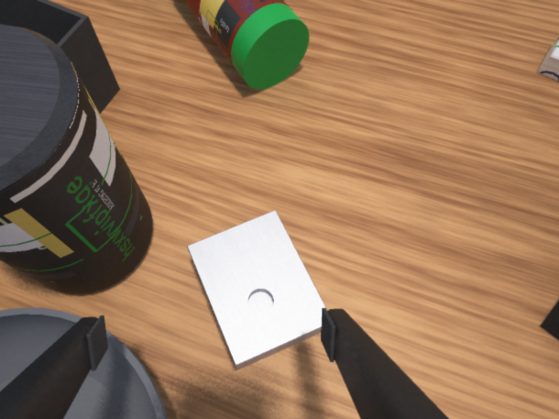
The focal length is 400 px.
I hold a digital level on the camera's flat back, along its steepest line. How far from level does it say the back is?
27°

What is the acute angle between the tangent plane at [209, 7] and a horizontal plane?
62°

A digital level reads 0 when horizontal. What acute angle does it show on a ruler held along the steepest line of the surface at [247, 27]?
35°

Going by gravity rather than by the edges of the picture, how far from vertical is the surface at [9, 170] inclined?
45°

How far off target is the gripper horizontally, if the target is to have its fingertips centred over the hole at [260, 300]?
0.03 m

